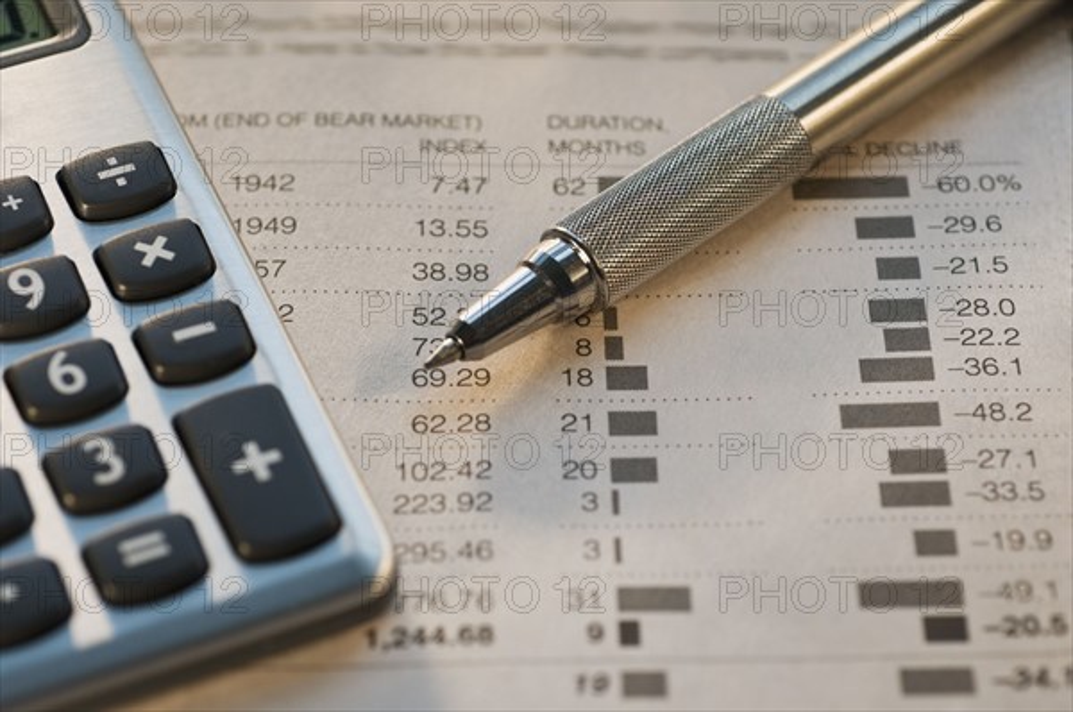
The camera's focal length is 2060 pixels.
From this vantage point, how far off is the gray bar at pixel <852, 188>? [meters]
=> Somewhere near 0.25 m.
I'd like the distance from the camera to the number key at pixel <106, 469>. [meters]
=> I'd say 0.21 m.
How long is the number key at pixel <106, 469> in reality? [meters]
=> Around 0.01 m, longest side.
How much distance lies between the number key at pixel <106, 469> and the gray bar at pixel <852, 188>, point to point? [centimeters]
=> My estimate is 10 cm.
